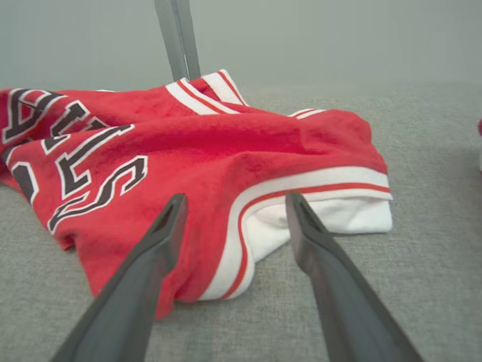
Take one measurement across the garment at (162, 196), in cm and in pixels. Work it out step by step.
Real span ≈ 22.7 cm
Endpoints: (32, 208), (387, 176)
Span in the image = √((387 - 32)² + (208 - 176)²) = 356 px
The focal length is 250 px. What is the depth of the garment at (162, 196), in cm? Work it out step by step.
Depth = focal length · real span / span in the image = 250 · 22.7 / 356 = 15.9 cm
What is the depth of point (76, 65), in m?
0.633
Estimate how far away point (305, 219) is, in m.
0.090
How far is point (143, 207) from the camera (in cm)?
13.9
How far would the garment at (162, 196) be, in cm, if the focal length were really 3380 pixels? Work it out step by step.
Depth = focal length · real span / span in the image = 3380 · 22.7 / 356 = 215.5 cm
